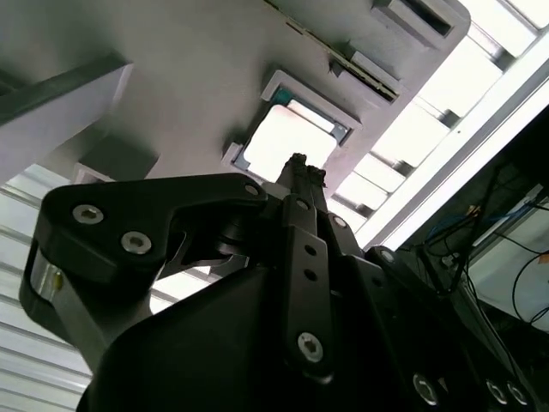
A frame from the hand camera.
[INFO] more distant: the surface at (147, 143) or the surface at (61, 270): The surface at (147, 143).
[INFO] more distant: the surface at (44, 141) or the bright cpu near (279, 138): The bright cpu near (279, 138).
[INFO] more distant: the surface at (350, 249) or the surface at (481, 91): The surface at (481, 91).
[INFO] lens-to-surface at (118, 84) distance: 18.6 centimetres.
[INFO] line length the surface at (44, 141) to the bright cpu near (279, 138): 11.1 centimetres.
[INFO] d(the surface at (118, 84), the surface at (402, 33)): 15.4 centimetres.
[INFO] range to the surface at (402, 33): 17.3 centimetres.
